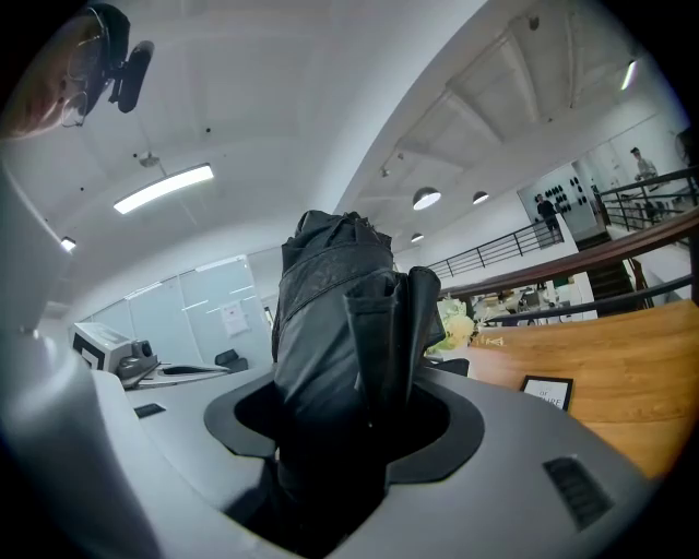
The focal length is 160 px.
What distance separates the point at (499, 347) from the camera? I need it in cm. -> Maybe 52.6 cm.
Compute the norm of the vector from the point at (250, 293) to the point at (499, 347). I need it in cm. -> My estimate is 257.6 cm.
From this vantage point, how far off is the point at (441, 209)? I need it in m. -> Estimated at 5.002 m.
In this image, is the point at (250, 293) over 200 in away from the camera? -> no
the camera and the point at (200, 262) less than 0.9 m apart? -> no
